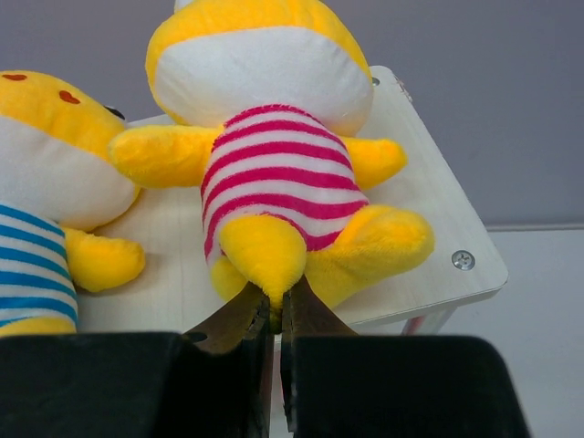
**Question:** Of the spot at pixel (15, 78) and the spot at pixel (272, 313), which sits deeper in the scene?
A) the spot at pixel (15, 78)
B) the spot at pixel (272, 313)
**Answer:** A) the spot at pixel (15, 78)

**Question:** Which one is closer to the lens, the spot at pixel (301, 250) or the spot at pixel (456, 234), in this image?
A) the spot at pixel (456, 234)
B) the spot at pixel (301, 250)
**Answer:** B) the spot at pixel (301, 250)

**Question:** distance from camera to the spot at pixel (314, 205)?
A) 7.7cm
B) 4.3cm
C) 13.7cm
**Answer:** C) 13.7cm

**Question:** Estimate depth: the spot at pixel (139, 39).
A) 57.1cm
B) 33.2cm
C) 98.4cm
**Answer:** B) 33.2cm

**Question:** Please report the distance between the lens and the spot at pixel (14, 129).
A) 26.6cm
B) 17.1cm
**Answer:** B) 17.1cm

